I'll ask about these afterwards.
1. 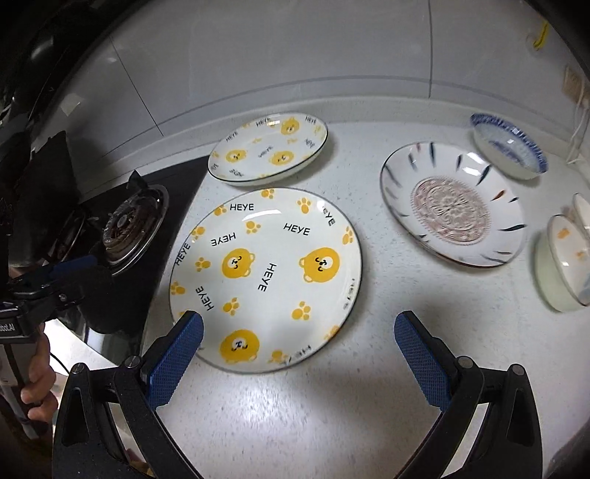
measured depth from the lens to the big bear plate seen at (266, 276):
9.2 inches
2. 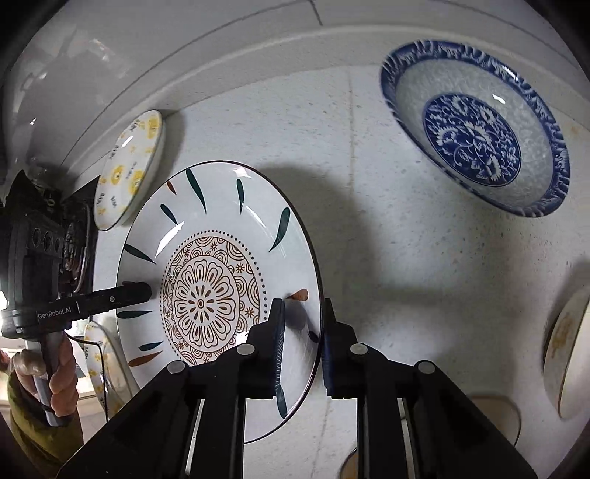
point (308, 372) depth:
3.9 inches
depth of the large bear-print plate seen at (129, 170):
10.9 inches
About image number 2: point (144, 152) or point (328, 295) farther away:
point (144, 152)
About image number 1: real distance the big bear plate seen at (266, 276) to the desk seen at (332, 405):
5.6 inches
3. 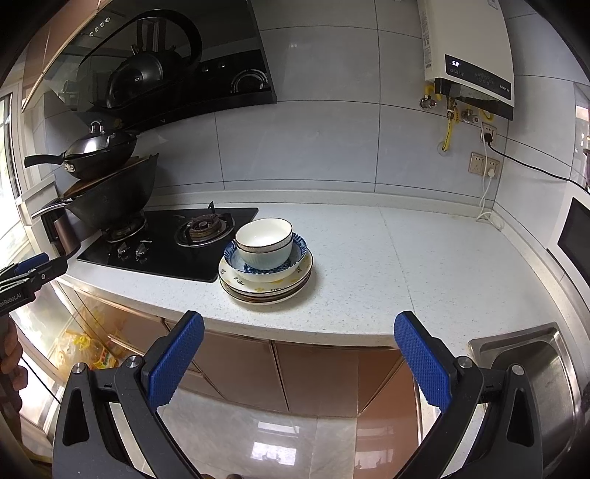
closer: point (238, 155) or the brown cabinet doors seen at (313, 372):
the brown cabinet doors seen at (313, 372)
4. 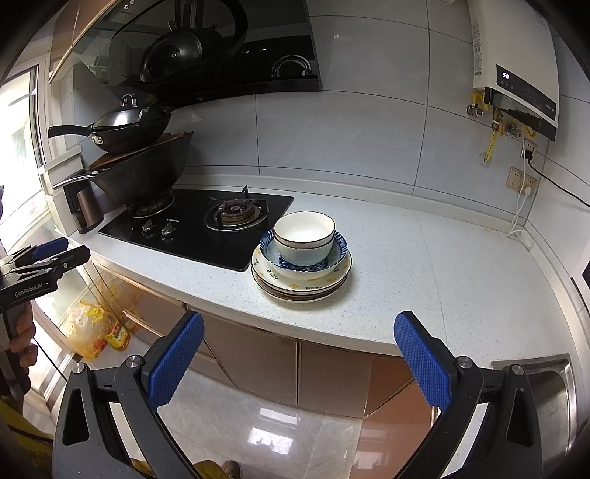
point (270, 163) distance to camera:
31.9 inches
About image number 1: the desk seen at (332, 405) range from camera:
6.2 inches
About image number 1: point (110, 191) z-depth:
20.4 inches
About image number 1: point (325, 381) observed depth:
6.8 inches
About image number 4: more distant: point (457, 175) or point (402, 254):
point (457, 175)
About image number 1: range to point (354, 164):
12.3 inches
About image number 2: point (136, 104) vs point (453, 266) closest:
point (453, 266)
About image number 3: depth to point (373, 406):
23.1 inches
